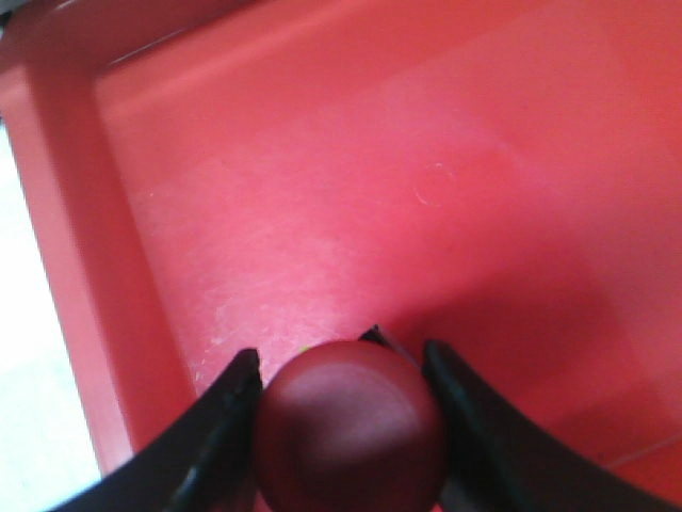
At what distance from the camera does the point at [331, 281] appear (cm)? 20.1 cm.
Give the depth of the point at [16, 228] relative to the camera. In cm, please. 22.3 cm.
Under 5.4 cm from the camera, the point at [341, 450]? No.
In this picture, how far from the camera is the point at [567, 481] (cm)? 6.5 cm.
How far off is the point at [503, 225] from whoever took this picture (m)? 0.192 m.
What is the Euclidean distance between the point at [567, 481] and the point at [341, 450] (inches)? 1.5 in.
